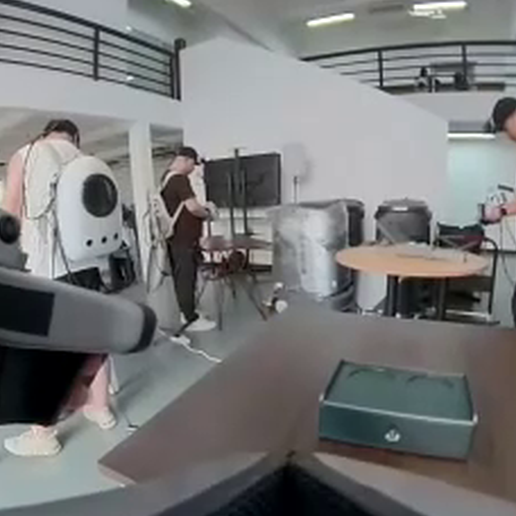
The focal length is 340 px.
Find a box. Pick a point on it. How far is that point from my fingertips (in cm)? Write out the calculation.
Where the fingertips would meet: pixel (267, 454), depth ≈ 10.7 cm
Box: pixel (397, 410), depth ≈ 49.8 cm
Ahead = object depth − fingertip depth = 49.8 − 10.7 = 39.1 cm
Right of the fingertips ≈ 17.4 cm
Down from the fingertips ≈ 12.7 cm
Straight-line distance = √(ahead² + right² + down²) = √(39.1² + 17.4² + 12.7²) = 44.6 cm
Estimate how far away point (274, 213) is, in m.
3.190
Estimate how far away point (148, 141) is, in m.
4.628
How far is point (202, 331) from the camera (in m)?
2.974
